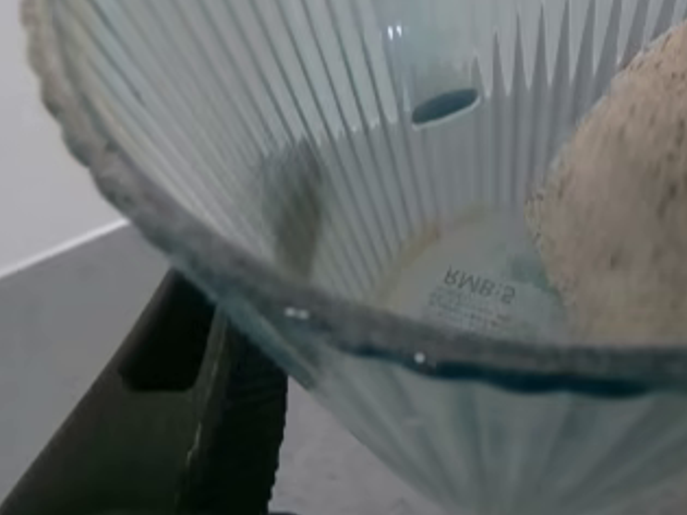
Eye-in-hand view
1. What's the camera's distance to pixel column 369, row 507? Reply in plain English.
I'd say 31.5 cm.
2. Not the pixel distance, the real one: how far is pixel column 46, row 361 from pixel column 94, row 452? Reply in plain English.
Best guess: 49.6 cm.
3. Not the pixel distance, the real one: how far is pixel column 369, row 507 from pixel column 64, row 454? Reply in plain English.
Straight line: 25.6 cm.
